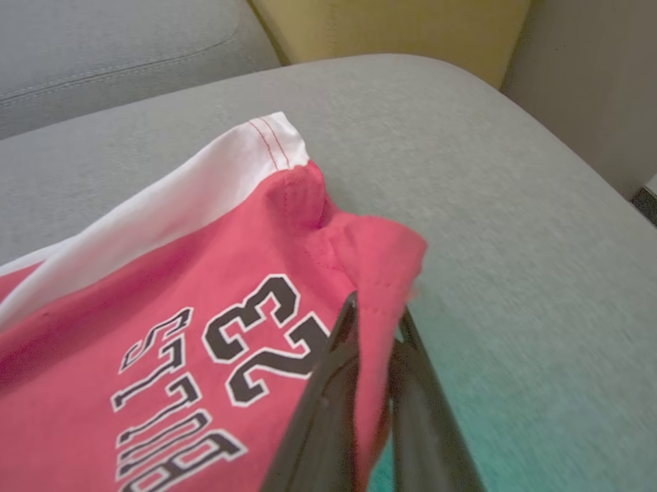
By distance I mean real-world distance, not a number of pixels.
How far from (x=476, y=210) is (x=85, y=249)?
0.602ft

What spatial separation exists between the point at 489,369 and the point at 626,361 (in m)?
0.07

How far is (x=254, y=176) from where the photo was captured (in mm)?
163

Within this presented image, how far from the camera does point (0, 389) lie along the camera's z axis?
0.13 meters

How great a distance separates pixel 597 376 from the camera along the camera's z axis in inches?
4.97

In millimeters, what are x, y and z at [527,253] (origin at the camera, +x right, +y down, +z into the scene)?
(104, 3, 165)

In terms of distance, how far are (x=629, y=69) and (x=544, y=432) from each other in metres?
0.46

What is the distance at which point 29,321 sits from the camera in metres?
0.14

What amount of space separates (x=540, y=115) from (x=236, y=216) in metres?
0.53

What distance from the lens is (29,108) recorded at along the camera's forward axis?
0.35 metres

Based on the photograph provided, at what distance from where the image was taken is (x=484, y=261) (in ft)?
0.53

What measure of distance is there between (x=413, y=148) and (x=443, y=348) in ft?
0.43

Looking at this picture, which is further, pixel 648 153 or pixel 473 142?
pixel 648 153

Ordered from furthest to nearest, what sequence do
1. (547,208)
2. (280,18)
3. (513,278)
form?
(280,18), (547,208), (513,278)

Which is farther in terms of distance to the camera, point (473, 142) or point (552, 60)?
point (552, 60)

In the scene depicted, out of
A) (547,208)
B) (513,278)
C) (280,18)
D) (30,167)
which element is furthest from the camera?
(280,18)

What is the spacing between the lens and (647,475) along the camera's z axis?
0.10m

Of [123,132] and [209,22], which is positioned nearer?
[123,132]

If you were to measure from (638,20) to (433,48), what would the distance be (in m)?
0.22

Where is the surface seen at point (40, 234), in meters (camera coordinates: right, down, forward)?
(-0.144, -0.006, 0.184)

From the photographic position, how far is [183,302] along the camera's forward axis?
5.53 inches

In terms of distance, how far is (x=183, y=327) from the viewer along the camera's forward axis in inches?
5.26

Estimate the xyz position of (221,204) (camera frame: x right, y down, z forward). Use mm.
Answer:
(-48, -18, 161)
